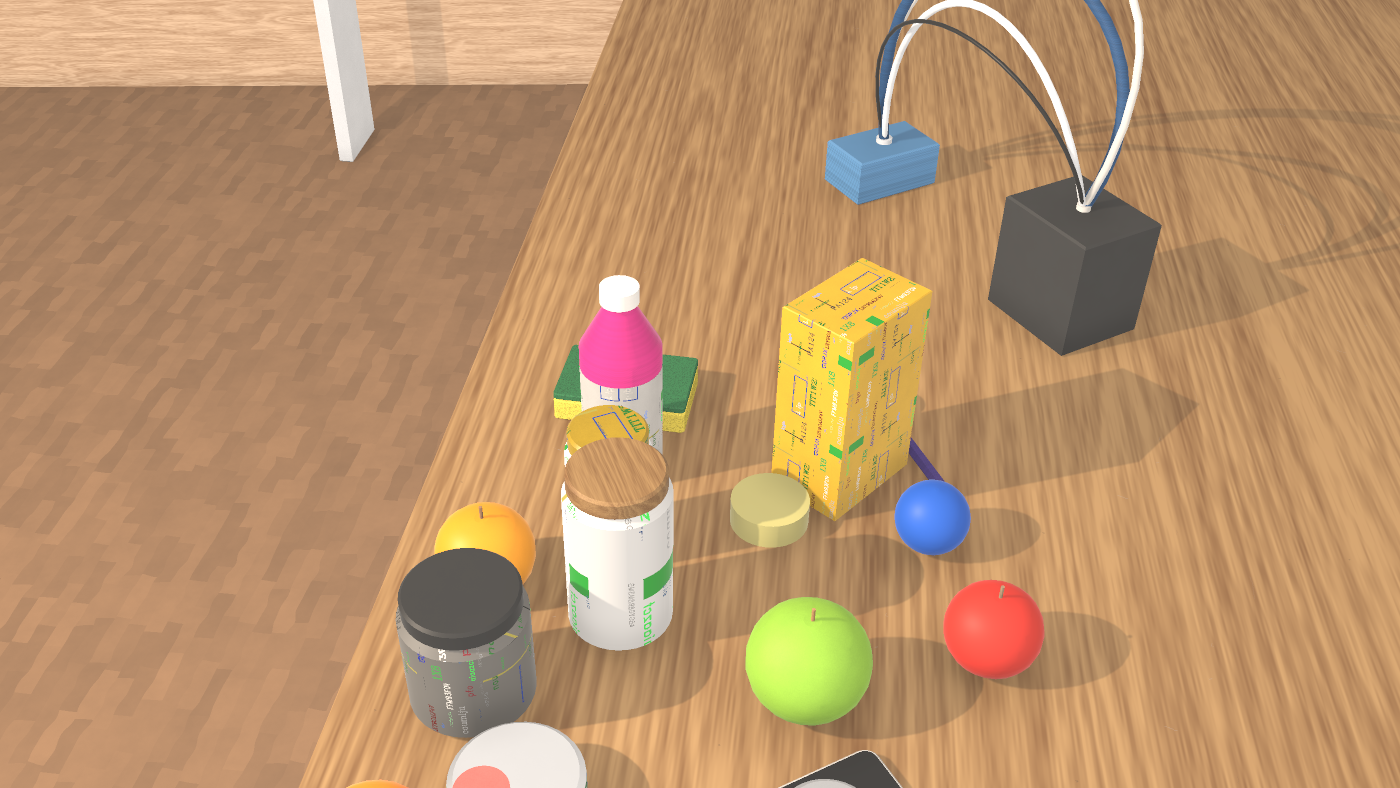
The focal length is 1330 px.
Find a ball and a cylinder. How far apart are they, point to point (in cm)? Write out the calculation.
Ball: at (932, 517), depth ≈ 97.8 cm
Cylinder: at (769, 510), depth ≈ 101.9 cm
Gap across the image ≈ 11.8 cm
Depth gap = 101.9 - 97.8 = 4.1 cm
Straight-line distance = √(gap across the image² + depth gap²) = √(11.8² + 4.1²) = 12.5 cm
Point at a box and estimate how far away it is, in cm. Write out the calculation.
Location: (849, 383)
Opposite edges: (825, 515), (863, 258)
Apparent span = √((863 - 825)² + (515 - 258)²) = 260 px
Real span ≈ 20.1 cm
Depth = focal length × real span / apparent span = 1330 × 20.1 / 260 = 102.8 cm
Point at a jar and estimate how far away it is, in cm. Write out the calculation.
Location: (618, 543)
Opposite edges: (617, 437), (617, 649)
Apparent span = 649 - 437 = 212 px
Real span ≈ 15.0 cm
Depth = focal length × real span / apparent span = 1330 × 15.0 / 212 = 94.1 cm
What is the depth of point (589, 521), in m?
0.860
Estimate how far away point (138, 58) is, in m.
3.378
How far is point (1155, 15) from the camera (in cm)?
186.7
